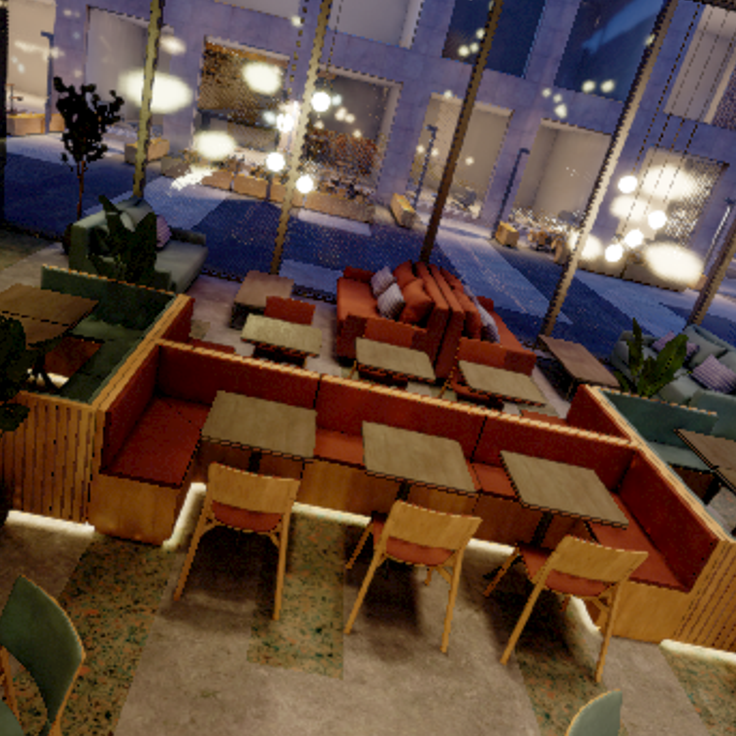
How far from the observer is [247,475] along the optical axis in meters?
3.28

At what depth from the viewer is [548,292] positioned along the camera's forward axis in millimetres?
16994

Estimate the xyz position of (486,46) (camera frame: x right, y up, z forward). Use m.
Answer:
(1.38, 3.86, 8.85)

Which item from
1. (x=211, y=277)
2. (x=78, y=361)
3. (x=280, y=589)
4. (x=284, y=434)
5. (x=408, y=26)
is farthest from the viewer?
(x=408, y=26)

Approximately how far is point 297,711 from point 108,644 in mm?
960

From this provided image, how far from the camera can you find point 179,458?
4034 mm

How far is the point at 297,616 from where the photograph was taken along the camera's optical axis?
365 cm

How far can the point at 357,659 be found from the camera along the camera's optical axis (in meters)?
3.47

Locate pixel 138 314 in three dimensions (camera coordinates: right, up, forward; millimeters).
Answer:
(-1984, 441, 5798)

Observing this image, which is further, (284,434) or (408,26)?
(408,26)

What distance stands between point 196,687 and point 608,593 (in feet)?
7.41

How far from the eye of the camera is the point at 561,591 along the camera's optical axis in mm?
3781

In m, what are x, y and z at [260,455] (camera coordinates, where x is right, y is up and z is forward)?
(-0.66, -0.55, 4.10)

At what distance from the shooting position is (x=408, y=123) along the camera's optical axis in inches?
995

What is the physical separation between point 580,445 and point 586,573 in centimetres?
154

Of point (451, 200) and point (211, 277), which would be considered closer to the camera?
point (211, 277)

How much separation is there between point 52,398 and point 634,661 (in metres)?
3.67

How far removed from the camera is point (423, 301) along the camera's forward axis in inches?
299

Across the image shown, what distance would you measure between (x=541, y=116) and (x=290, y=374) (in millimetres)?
23351

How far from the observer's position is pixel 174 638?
10.7ft

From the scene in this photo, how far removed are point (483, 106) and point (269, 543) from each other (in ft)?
84.1

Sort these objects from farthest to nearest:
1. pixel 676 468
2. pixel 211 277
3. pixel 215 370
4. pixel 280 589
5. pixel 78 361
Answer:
pixel 211 277
pixel 676 468
pixel 78 361
pixel 215 370
pixel 280 589
